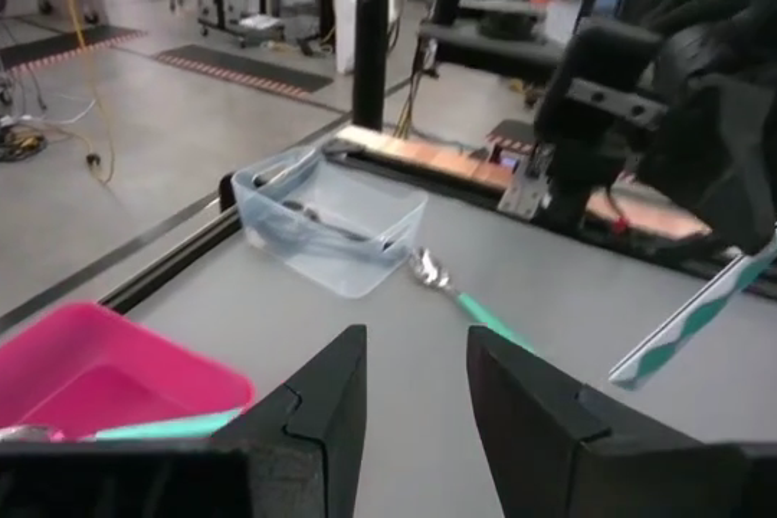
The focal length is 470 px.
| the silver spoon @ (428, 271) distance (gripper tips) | 17 inches |
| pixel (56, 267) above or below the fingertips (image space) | above |
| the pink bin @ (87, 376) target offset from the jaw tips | left 10 inches; down 7 inches; forward 9 inches |
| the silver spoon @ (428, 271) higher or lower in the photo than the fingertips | higher |
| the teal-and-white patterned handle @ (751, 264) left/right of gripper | right |
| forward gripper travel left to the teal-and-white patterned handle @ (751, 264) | 3 inches |
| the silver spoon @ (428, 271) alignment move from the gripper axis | right 2 inches; down 5 inches |
